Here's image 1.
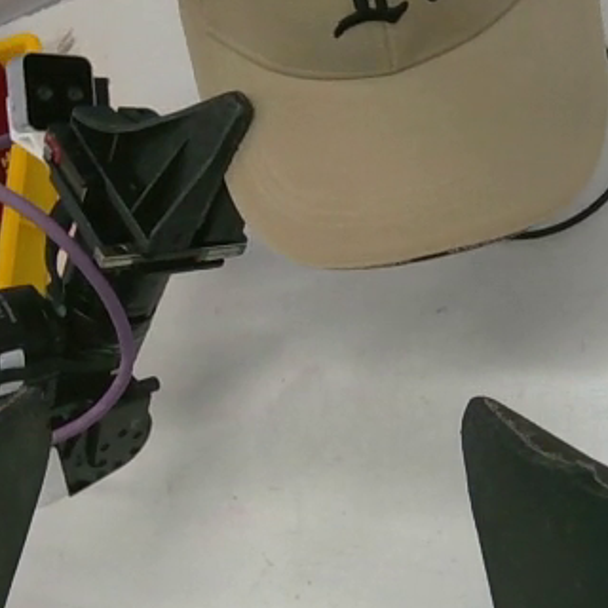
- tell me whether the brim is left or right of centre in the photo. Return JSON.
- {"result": "right"}
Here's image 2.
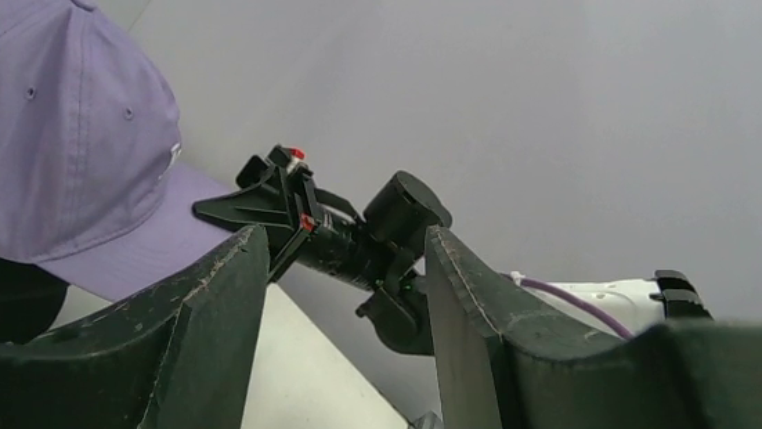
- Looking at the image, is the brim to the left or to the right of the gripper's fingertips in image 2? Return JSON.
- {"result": "left"}
